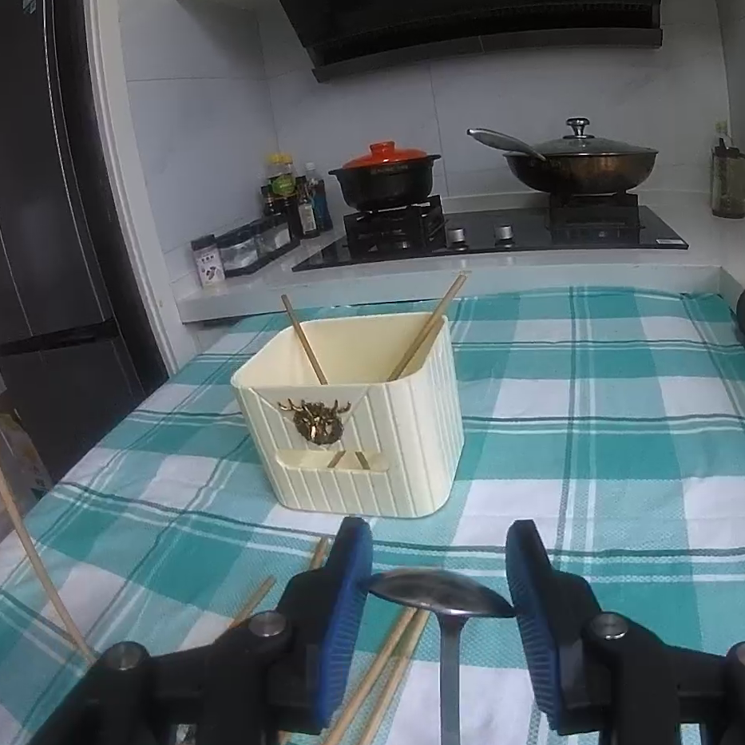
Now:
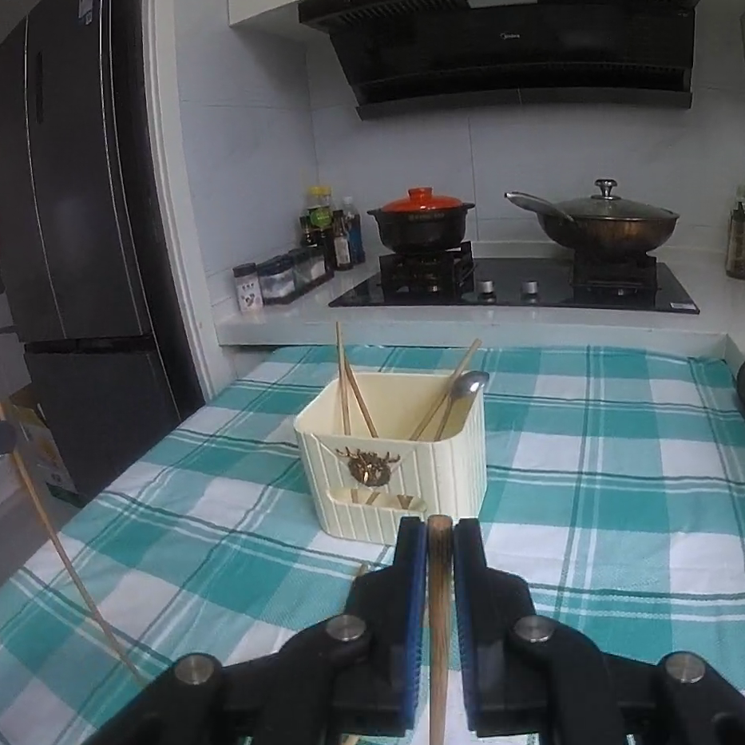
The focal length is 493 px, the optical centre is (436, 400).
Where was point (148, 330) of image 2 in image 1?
[109, 316]
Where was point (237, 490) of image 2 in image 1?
[190, 467]
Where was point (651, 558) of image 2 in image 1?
[663, 509]
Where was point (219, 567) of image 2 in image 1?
[168, 553]
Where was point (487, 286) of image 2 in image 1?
[458, 234]
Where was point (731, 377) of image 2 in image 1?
[730, 310]
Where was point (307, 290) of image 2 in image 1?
[272, 259]
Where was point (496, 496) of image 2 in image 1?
[476, 449]
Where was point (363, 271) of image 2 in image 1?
[330, 236]
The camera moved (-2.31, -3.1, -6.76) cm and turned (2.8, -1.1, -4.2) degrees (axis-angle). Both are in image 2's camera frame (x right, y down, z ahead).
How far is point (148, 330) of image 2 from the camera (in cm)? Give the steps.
In image 1: (109, 316)
Lens distortion: too large to triangulate
Depth ~ 99.4 cm
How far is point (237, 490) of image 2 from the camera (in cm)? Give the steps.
In image 1: (190, 467)
Lens distortion: too large to triangulate
Depth ~ 55.1 cm
